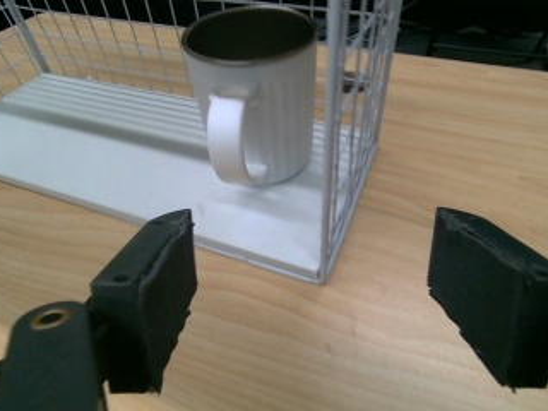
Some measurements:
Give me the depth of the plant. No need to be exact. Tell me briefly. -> I can't see the plant here.
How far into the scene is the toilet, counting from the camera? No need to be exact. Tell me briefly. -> I don't see the toilet anywhere in the frame.
Which of point x=221, y=67 and point x=136, y=60 is at the front, depth-wise? Tell me briefly. -> The nearer one is point x=221, y=67.
Say the depth of the mug. No need to be exact. Tell me briefly. -> 21 cm.
